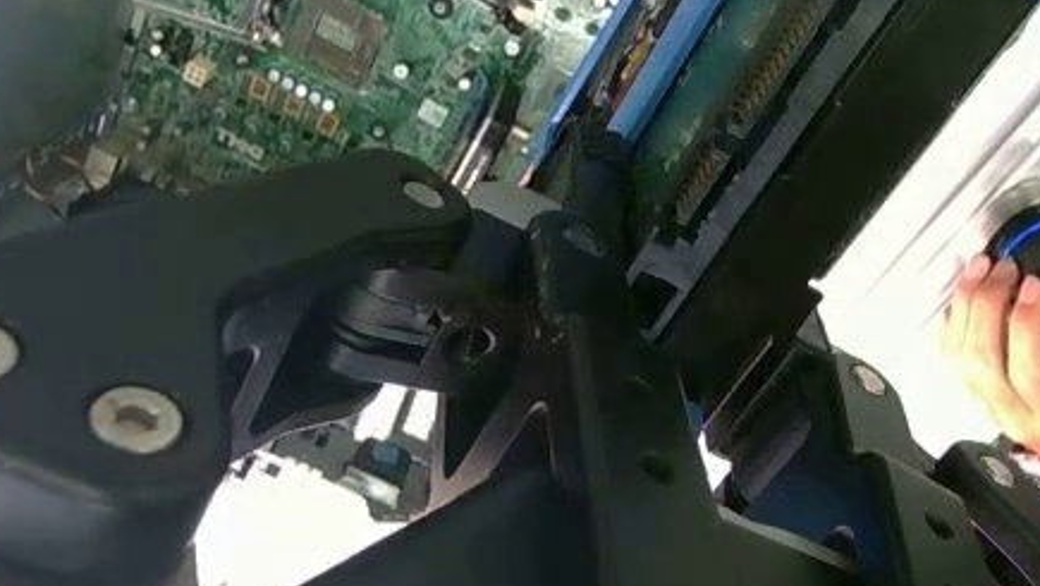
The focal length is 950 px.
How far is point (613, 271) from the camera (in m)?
0.112
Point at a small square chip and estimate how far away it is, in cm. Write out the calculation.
Location: (338, 37)
Edges: (299, 14), (376, 53)
Apparent span = √((376 − 299)² + (53 − 14)²) = 86 px
Real span ≈ 4.0 cm
Depth = focal length × real span / apparent span = 950 × 4.0 / 86 = 44.2 cm
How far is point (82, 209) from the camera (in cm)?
43.0
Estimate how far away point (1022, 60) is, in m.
0.465
